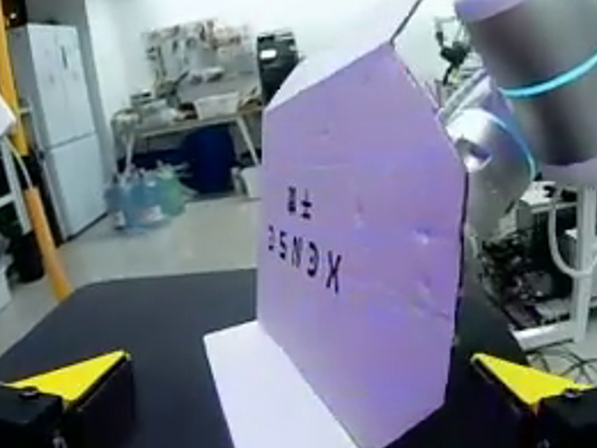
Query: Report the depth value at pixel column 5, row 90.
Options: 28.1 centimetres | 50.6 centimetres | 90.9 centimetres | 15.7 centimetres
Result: 90.9 centimetres
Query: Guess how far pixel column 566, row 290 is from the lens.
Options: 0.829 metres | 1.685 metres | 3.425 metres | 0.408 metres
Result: 1.685 metres
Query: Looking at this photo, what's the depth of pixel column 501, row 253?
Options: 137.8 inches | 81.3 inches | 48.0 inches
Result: 81.3 inches
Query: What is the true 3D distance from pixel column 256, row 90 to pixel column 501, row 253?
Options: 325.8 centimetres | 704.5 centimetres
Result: 325.8 centimetres
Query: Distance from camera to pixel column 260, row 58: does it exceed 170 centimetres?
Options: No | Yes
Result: Yes
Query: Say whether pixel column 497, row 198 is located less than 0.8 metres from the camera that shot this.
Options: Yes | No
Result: Yes
